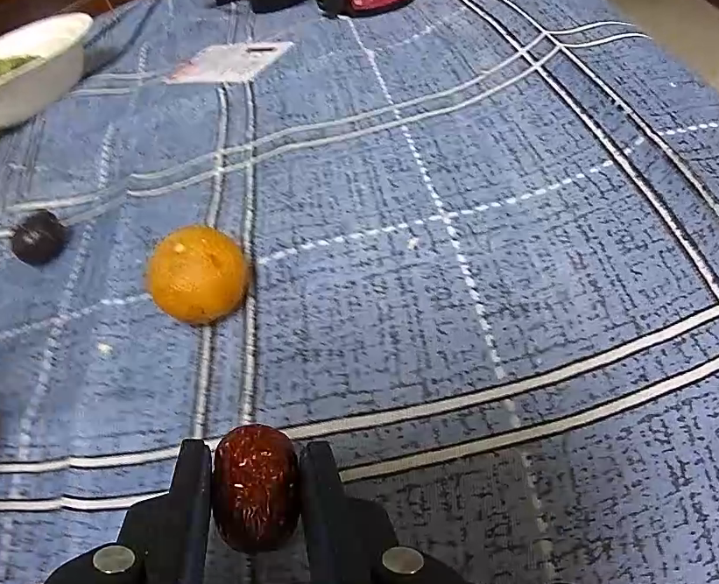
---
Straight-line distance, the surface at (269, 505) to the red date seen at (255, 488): 0.5 centimeters.
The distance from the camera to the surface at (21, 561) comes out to 12.4 centimeters.
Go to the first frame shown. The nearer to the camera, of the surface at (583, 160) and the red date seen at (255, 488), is the red date seen at (255, 488).
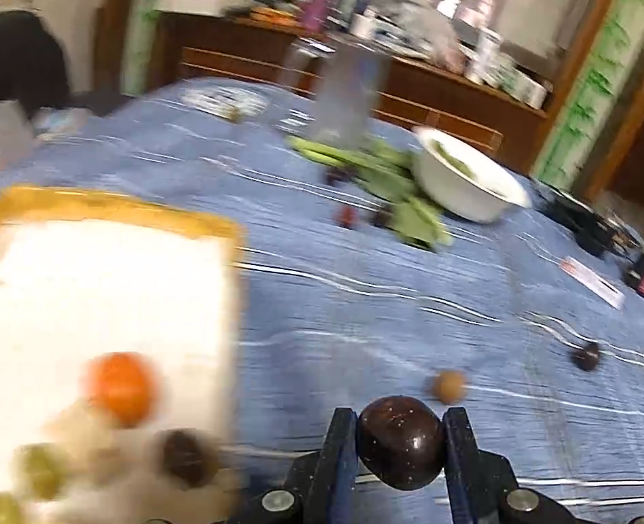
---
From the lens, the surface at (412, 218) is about 41.4 centimeters away.
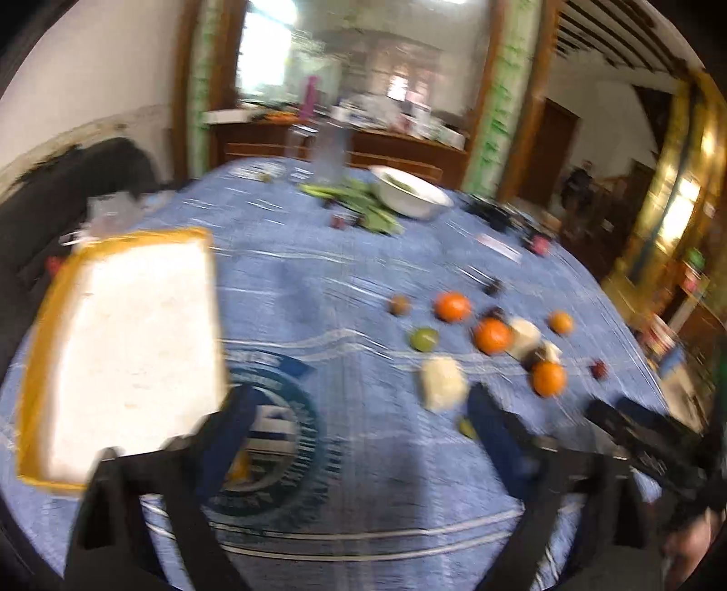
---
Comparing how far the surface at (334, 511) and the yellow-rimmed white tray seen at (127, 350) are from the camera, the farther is the yellow-rimmed white tray seen at (127, 350).
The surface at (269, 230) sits 37.2 centimeters from the camera.
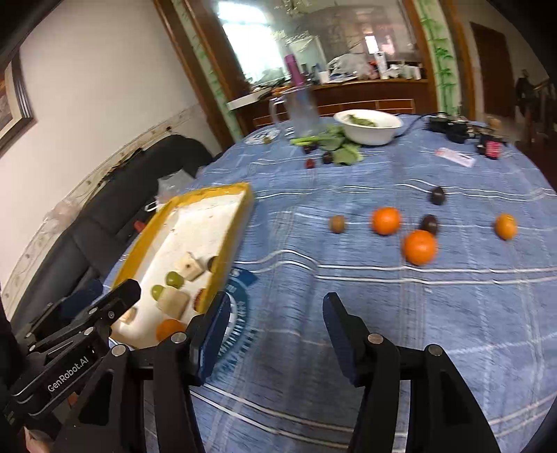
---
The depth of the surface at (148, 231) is 34.2 centimeters.
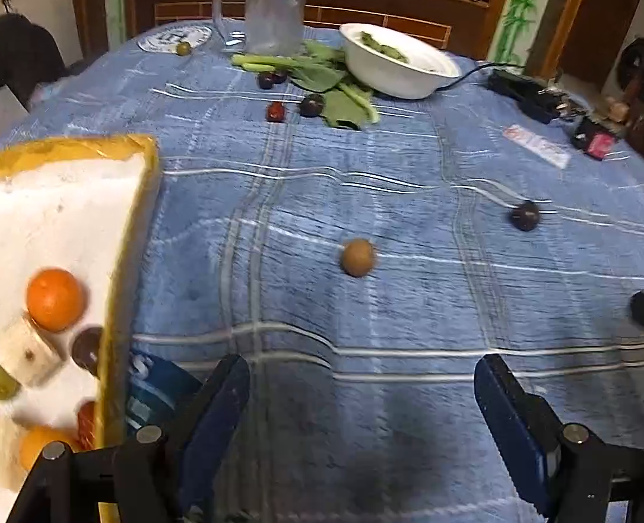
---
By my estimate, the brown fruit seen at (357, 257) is 20.9 centimeters from the camera.
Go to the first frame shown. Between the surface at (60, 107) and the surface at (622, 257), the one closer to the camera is the surface at (622, 257).
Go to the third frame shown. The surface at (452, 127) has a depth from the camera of 109.0 centimeters.
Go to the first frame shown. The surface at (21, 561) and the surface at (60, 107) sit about 35.1 centimeters from each other.
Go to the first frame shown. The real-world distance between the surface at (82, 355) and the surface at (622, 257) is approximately 18.7 centimeters.
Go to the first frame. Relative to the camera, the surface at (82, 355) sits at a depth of 17.8 centimeters.
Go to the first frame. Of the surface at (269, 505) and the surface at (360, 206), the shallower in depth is the surface at (269, 505).
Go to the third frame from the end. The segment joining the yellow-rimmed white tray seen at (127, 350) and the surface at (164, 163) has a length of 163.1 centimeters.
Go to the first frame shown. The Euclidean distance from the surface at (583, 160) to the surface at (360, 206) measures 8.6 centimeters.
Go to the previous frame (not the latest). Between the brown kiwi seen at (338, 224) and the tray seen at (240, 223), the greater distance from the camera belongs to the tray.
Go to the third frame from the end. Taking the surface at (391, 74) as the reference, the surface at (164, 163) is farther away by 20.1 centimeters.
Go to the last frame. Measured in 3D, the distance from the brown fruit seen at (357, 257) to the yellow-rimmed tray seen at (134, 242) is 12.9 centimeters.
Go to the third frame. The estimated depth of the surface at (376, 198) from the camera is 49.7 centimeters.
